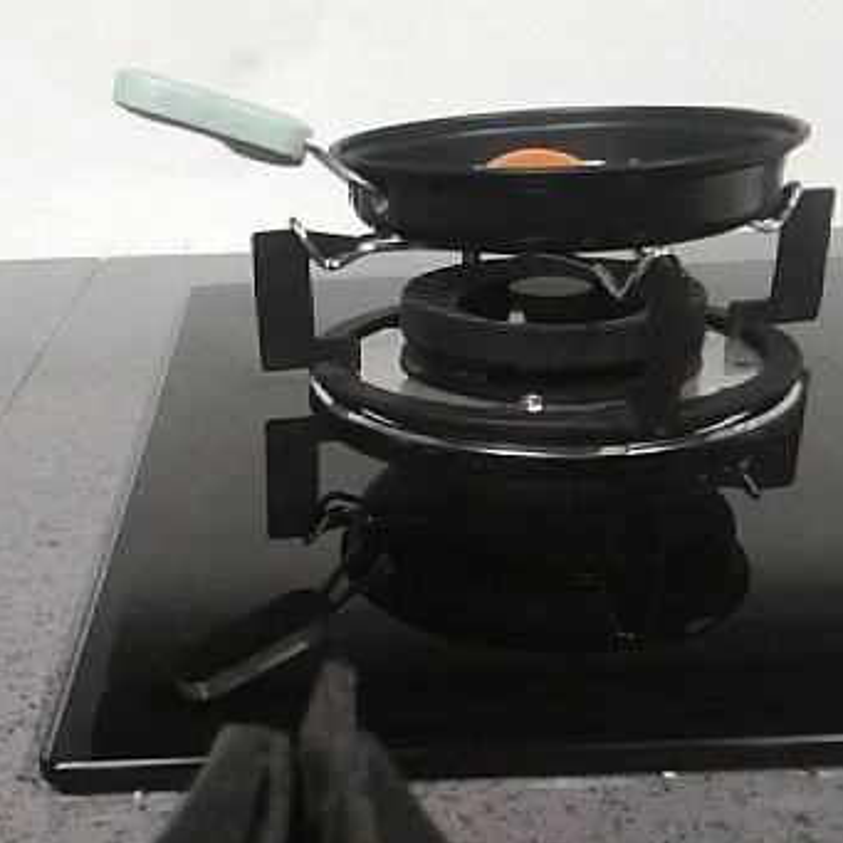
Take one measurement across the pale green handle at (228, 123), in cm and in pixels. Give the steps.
Actual size: about 6.3 cm
Endpoints: (114, 87), (307, 148)
Apparent size = sqrt((307 - 114)^2 + (148 - 87)^2) = 202 px
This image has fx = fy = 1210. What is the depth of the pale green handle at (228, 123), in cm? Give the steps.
Depth = focal length * actual size / apparent size = 1210 * 6.3 / 202 = 37.7 cm
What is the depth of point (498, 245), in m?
0.363
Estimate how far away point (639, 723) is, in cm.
25.6
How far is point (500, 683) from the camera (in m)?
0.271
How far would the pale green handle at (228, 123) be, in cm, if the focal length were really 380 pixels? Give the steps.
Depth = focal length * actual size / apparent size = 380 * 6.3 / 202 = 11.9 cm
